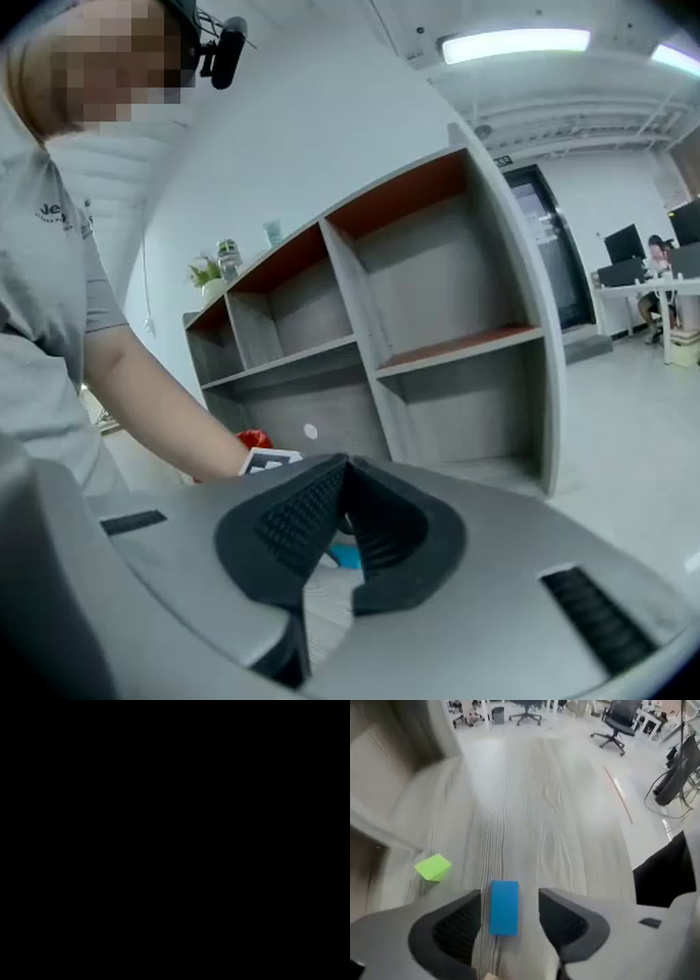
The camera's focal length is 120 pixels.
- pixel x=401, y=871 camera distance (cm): 13.0
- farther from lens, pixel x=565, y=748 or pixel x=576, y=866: pixel x=565, y=748
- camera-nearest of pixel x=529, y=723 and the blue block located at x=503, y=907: blue block located at x=503, y=907
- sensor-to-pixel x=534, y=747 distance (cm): 25.4
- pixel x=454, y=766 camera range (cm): 21.2
